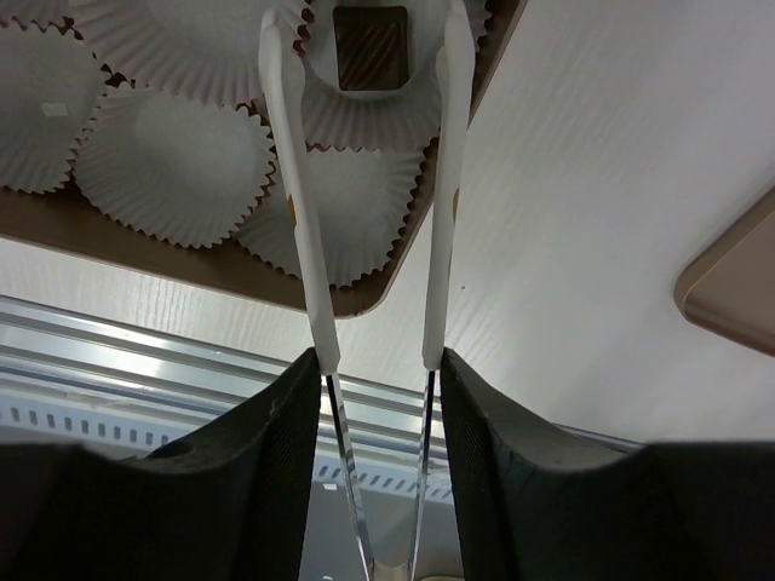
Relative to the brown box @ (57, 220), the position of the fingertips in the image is lower.
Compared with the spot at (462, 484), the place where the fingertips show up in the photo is higher.
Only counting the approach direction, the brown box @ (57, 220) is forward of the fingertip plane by 5.6 cm.
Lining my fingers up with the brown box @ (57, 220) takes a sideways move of 12.3 cm to the left.
